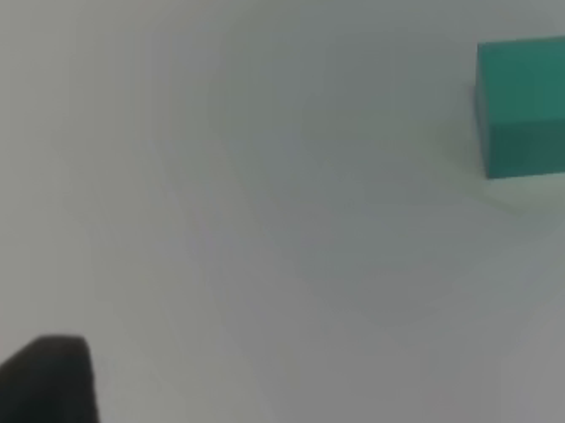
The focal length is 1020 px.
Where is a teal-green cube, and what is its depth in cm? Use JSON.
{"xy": [533, 100], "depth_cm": 39.5}
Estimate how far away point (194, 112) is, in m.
0.45
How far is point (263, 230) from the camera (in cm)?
41.2
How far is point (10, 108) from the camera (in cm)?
45.0
